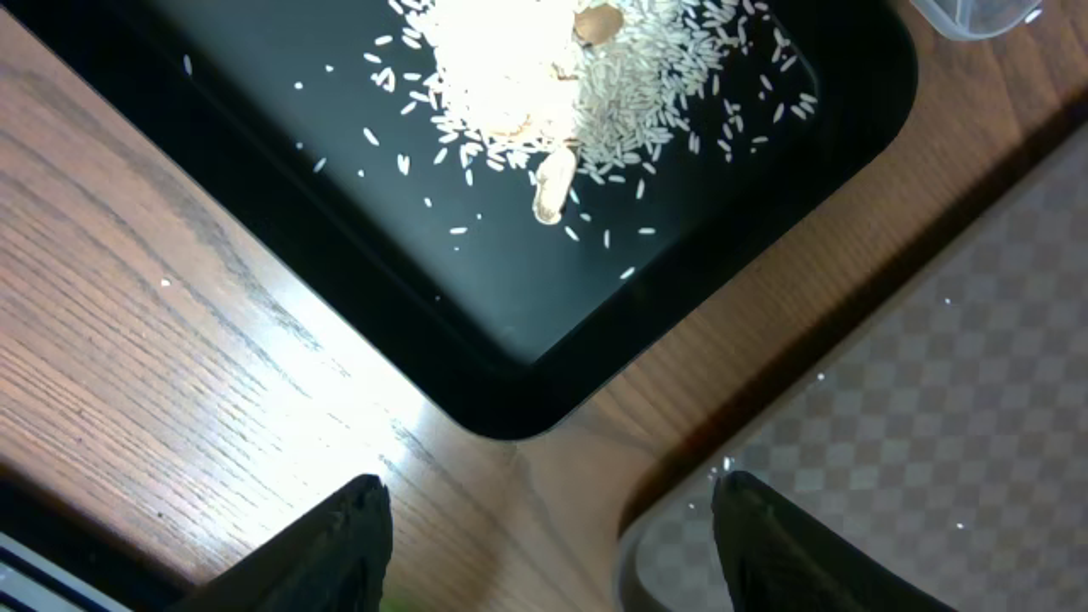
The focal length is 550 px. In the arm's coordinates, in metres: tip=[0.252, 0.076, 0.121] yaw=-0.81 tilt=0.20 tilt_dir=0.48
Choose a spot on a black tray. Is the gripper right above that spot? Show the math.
Black tray: pixel (507, 320)
Where the gripper would land: (528, 306)
Offset right in the picture ≈ -0.008 m
Offset up in the picture ≈ -0.006 m
Picture right, in the arm's axes = (cos(yaw), sin(yaw)) = (cos(-0.81), sin(-0.81)) = (0.689, -0.724)
Picture up, in the arm's axes = (-sin(yaw), cos(yaw)) = (0.724, 0.689)
Move = offset right × picture right + offset up × picture up = -0.008 × (0.689, -0.724) + (-0.006) × (0.724, 0.689) = (-0.010, 0.002) m
Goal = tip + move = (0.252, 0.076) + (-0.010, 0.002) = (0.242, 0.078) m
Length of the move = √((-0.010)² + 0.002²) = 0.010 m
Lined up (within 0.02 m)? 0.010 < 0.02, so yes
